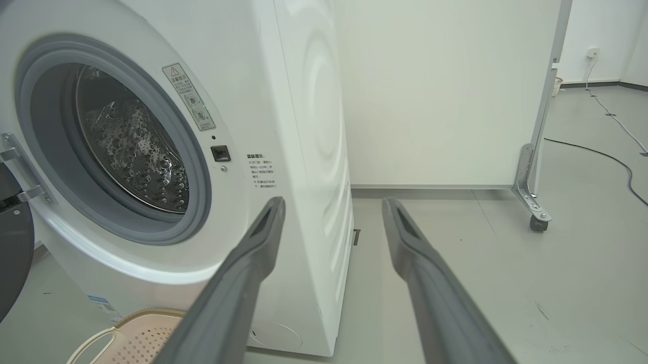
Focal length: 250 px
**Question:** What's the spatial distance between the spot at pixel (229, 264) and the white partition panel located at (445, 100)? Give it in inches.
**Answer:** 35.0

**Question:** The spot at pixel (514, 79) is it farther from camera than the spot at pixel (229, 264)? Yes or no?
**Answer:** yes

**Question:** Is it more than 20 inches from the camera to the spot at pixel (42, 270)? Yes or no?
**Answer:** yes

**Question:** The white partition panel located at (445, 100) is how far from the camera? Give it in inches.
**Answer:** 30.9

